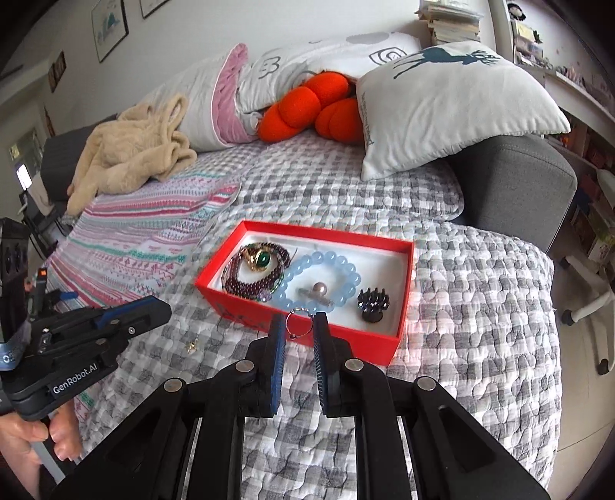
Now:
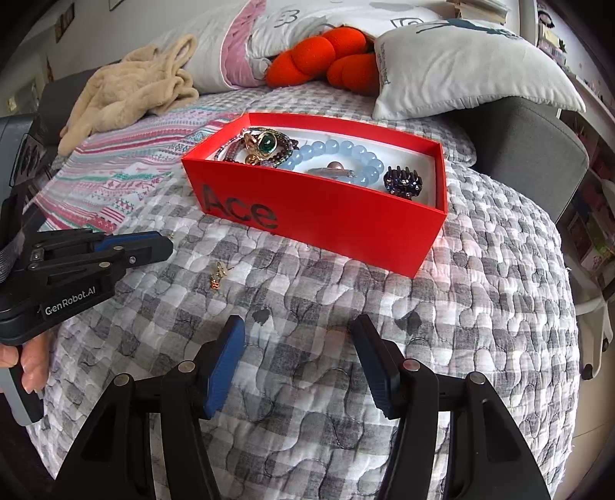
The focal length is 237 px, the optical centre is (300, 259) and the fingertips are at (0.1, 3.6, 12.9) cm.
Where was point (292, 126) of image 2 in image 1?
[284, 234]
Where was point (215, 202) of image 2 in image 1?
[228, 313]
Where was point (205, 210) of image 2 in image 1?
[221, 315]
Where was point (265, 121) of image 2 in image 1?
[260, 228]
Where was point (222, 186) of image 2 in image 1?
[232, 307]
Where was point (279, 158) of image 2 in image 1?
[274, 280]
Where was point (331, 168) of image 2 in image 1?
[316, 291]
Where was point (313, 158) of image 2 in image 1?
[302, 272]
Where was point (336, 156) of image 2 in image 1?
[322, 267]
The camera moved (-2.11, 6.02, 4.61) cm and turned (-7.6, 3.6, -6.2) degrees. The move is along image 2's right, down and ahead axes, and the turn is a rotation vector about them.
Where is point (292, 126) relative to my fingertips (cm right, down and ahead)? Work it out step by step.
Same point in image 1: (284, 234)
Lens distortion: too large to triangulate
Depth: about 19.1 cm
Right of the camera: about -0.7 cm
Down from the camera: about -12.1 cm
From the fingertips = (right, down, depth) - fingertips = (-0.7, -12.1, 19.1) - (0.1, 3.6, 12.9) = (-0.8, -15.7, 6.2) cm
Between the fingers? no
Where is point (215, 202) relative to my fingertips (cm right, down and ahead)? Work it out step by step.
Same point in image 1: (228, 313)
Lens distortion: too large to triangulate
Depth: about 17.6 cm
Right of the camera: about -6.8 cm
Down from the camera: about -4.5 cm
From the fingertips = (right, down, depth) - fingertips = (-6.8, -4.5, 17.6) - (0.1, 3.6, 12.9) = (-6.9, -8.1, 4.7) cm
Between the fingers? no
